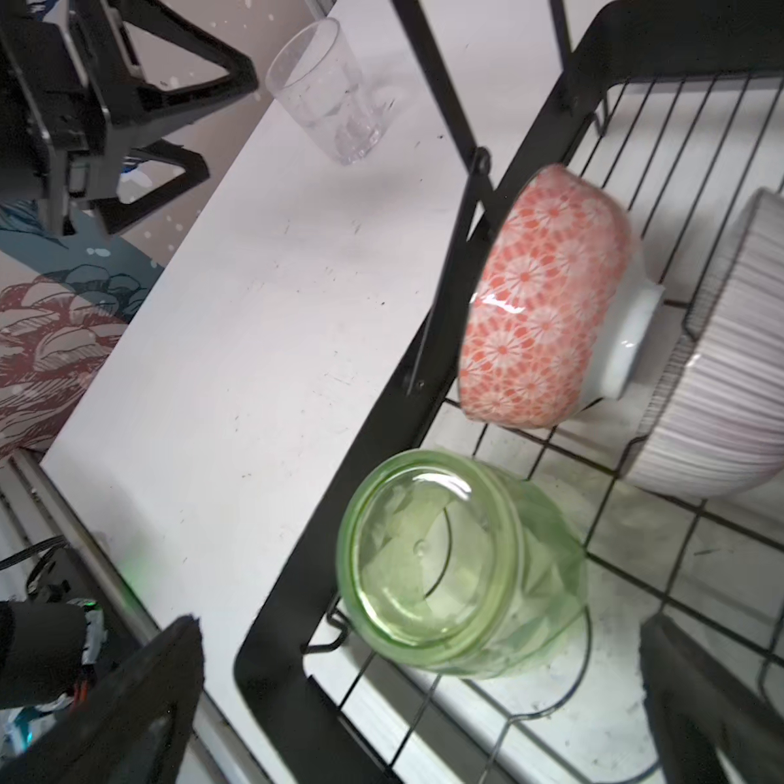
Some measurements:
Query: Which way should a virtual pan shift the view, right or left, so that the pink patterned bowl at (565, 300) drifts toward the centre?
Result: Right
Query: If a printed copy of the photo were rotated by 180 degrees once, where would the pink patterned bowl at (565, 300) be, left or right?
Result: Left
